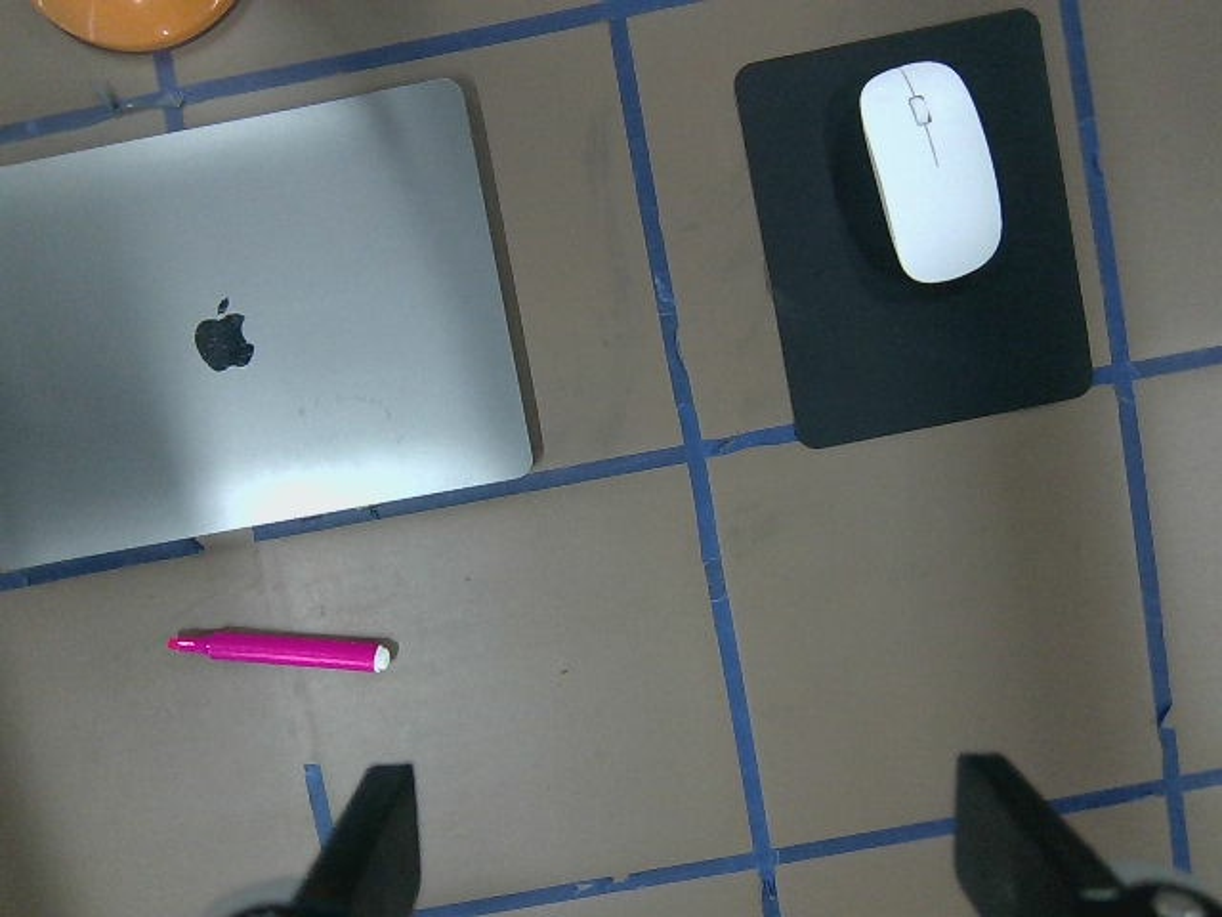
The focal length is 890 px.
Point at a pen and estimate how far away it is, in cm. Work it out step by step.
Pixel: (222, 644)
Opposite edges: (168, 641), (387, 657)
Size in the image = √((387 - 168)² + (657 - 641)²) = 220 px
Actual size ≈ 12.5 cm
Depth = focal length · actual size / size in the image = 890 · 12.5 / 220 = 50.6 cm
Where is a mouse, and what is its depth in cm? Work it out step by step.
Pixel: (923, 128)
Opposite edges: (906, 66), (962, 276)
Size in the image = √((962 - 906)² + (276 - 66)²) = 217 px
Actual size ≈ 11.2 cm
Depth = focal length · actual size / size in the image = 890 · 11.2 / 217 = 45.9 cm
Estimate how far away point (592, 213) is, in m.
0.48
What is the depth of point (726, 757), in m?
0.51
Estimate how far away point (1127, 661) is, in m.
0.50
